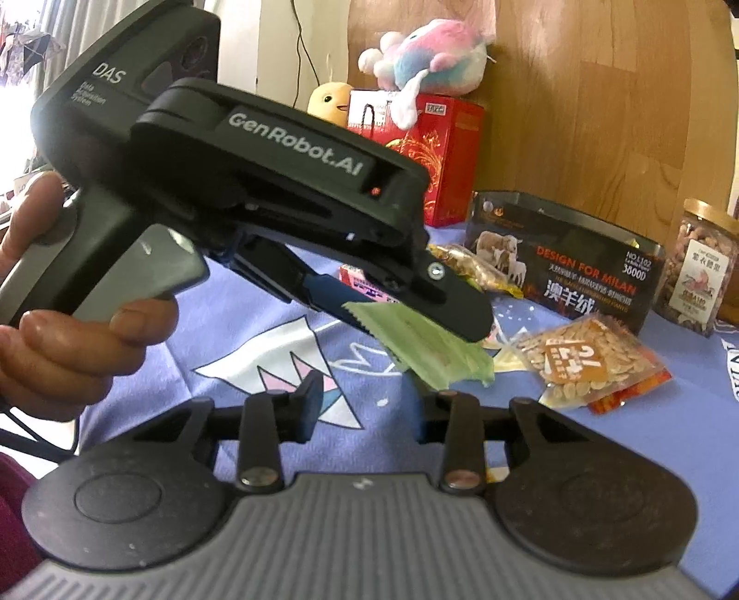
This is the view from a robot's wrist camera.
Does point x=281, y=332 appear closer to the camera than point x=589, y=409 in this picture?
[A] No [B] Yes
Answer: [A]
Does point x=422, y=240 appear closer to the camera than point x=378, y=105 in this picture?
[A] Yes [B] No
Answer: [A]
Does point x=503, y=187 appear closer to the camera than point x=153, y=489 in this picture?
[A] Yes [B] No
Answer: [B]
